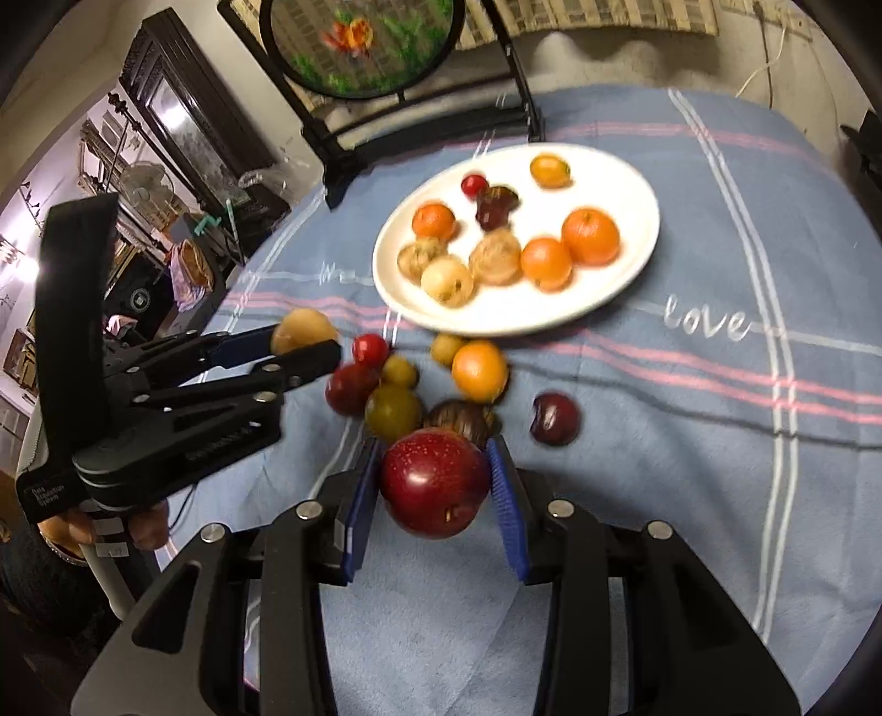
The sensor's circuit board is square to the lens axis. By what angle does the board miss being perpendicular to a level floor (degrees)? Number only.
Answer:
51
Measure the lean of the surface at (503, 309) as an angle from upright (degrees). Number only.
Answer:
87
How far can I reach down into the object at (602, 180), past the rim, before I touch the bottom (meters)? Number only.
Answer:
0.030
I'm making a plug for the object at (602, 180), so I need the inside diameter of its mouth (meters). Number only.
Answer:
0.246
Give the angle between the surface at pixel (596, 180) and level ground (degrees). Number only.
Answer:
31
